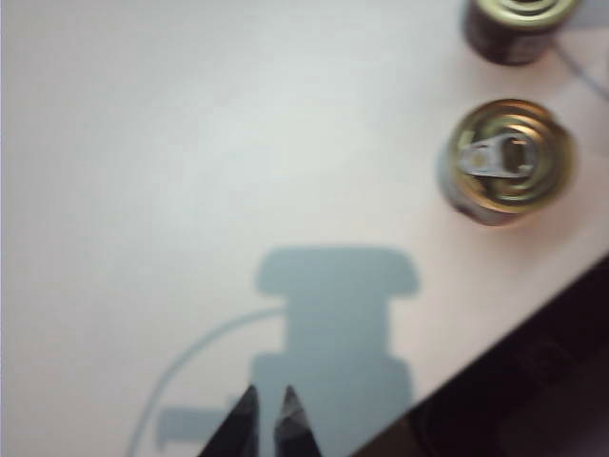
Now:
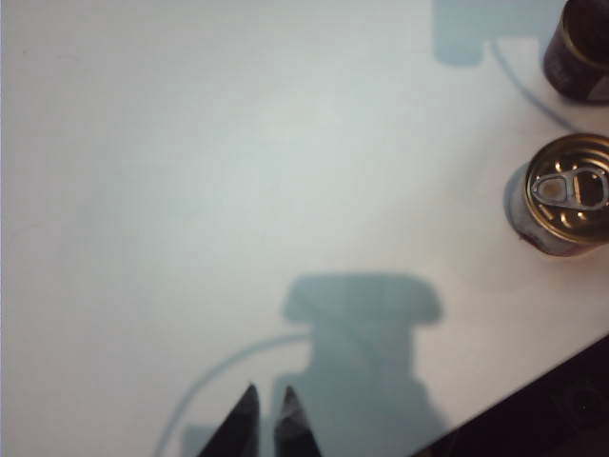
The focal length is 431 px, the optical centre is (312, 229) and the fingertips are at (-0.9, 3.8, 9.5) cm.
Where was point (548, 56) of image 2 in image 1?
[465, 20]
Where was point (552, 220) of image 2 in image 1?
[480, 190]
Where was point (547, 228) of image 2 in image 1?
[476, 199]
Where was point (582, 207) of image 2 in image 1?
[507, 174]
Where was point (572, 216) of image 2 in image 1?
[499, 185]
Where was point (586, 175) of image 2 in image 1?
[508, 141]
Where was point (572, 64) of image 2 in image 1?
[487, 26]
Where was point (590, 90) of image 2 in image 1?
[510, 52]
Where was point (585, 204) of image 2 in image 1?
[509, 171]
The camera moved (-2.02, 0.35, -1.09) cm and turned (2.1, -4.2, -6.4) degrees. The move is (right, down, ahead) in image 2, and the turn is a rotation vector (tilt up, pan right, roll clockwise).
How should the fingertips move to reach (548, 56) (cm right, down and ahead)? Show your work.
In image 1: (465, 20)
Lens distortion: small
Without the rotation = (465, 20) rotated by (-2.1, 4.2, 6.4) degrees = (521, 53)
Shift in x = 521 - 548 = -27 px
Pixels from centre = 521 - 312 = 209 px
Depth = (focal length * move right - pixels from centre * move ahead) / shift = (431 * (-2.02) - 209 * (-1.09)) / (-27) = (-870.62 - (-227.81)) / (-27) = -642.81 / (-27) = 23.8 cm
Right of the camera = (x - centre x) * depth / focal length = (548 - 312) * 23.8 / 431 = 13.0 cm
Down from the camera = (y - centre y) * depth / focal length = (56 - 229) * 23.8 / 431 = -9.6 cm
Offset = (right, down, depth) - fingertips = (13.0, -9.6, 23.8) - (-0.9, 3.8, 9.5) = (13.9, -13.4, 14.3) cm
Is that point where the fingertips would close? no
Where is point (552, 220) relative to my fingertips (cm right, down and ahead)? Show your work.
In image 1: (480, 190)
Lens distortion: small
Without the rotation = (480, 190) rotated by (-2.1, 4.2, 6.4) degrees = (520, 226)
Shift in x = 520 - 552 = -32 px
Pixels from centre = 520 - 312 = 208 px
Depth = (focal length * move right - pixels from centre * move ahead) / shift = (431 * (-2.02) - 208 * (-1.09)) / (-32) = (-870.62 - (-226.72)) / (-32) = -643.9 / (-32) = 20.1 cm
Right of the camera = (x - centre x) * depth / focal length = (552 - 312) * 20.1 / 431 = 11.2 cm
Down from the camera = (y - centre y) * depth / focal length = (220 - 229) * 20.1 / 431 = -0.4 cm
Offset = (right, down, depth) - fingertips = (11.2, -0.4, 20.1) - (-0.9, 3.8, 9.5) = (12.1, -4.2, 10.6) cm
Is that point where the fingertips would close? no
